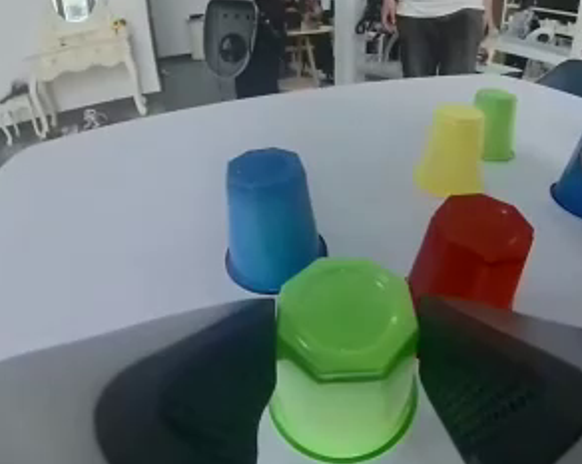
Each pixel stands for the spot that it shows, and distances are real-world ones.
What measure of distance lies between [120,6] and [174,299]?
3.447 meters

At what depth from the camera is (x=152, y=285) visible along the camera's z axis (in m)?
0.220

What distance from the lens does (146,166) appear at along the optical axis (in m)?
0.357

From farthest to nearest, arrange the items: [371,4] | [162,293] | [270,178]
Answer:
[371,4], [162,293], [270,178]

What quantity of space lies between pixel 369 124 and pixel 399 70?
2.501 m

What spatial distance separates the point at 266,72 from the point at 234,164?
5.293ft

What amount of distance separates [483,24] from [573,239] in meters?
1.336

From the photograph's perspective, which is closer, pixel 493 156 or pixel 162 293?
pixel 162 293

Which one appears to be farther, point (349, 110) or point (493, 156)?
point (349, 110)

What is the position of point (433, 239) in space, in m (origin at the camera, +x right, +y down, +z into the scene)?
(0.067, 0.006, 0.137)

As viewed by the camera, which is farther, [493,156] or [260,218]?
[493,156]

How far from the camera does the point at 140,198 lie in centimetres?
30.5

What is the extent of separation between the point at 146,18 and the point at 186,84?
100.6 centimetres

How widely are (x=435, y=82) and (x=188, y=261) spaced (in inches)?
25.44

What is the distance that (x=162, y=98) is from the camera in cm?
304.4

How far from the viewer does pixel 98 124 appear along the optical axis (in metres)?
2.251

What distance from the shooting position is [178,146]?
1.291 ft

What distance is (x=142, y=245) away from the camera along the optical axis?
0.253 m

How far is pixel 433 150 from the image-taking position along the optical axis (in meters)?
0.252

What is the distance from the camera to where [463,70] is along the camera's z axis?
1066mm

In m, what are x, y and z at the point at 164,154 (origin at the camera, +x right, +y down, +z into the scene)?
(-0.166, -0.094, 0.377)

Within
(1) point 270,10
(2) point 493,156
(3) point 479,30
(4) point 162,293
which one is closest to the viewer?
(4) point 162,293

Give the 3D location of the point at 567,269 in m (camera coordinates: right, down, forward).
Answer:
(0.206, 0.043, 0.181)
